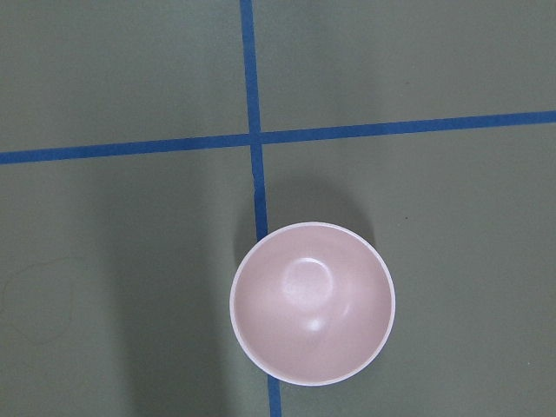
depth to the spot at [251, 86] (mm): 349
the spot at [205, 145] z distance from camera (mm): 351
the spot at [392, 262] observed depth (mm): 359
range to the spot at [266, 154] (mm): 352
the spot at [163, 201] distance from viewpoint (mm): 352
